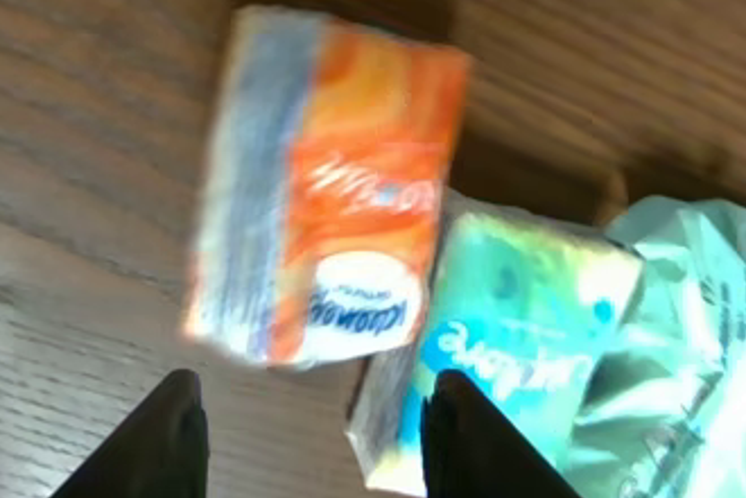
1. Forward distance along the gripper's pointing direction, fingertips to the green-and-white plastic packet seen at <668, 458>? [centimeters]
Still 6.3 cm.
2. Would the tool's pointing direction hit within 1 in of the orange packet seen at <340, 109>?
yes
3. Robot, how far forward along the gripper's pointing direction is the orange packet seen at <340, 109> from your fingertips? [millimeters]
72 mm along the approach axis.
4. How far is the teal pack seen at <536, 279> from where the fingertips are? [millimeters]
Around 91 mm, I'd say.
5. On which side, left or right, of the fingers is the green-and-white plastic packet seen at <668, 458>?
Right, no doubt.
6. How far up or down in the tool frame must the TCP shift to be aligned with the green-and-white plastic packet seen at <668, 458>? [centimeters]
Go 8.1 cm down.
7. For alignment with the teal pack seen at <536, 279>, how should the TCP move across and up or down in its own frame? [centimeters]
Go 5.3 cm right and 2.8 cm down.
